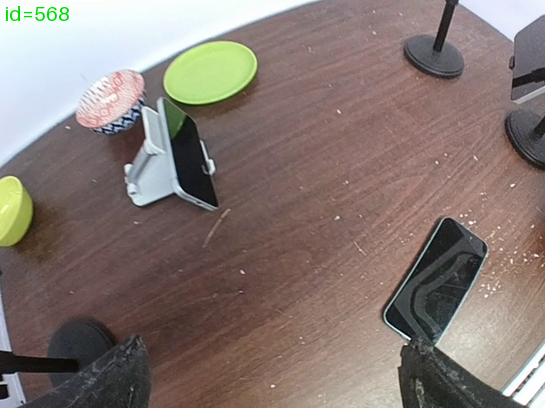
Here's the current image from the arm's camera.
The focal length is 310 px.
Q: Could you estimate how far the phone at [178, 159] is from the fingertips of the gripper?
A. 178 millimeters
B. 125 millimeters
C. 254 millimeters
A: C
